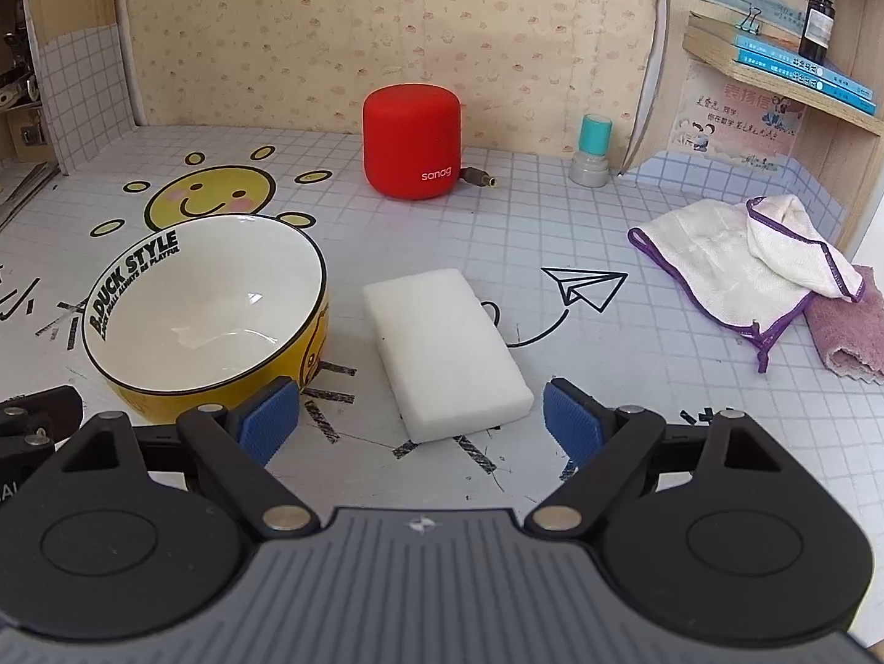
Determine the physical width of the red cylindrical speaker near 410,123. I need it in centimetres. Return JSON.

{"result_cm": 7.6}

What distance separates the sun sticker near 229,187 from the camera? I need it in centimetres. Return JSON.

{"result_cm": 38.1}

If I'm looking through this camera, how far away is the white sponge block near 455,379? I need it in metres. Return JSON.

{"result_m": 0.209}

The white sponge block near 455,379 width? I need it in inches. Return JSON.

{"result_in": 2.3}

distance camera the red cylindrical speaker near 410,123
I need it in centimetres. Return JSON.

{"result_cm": 32.3}

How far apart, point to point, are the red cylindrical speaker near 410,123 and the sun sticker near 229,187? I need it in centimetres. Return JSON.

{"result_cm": 17.7}

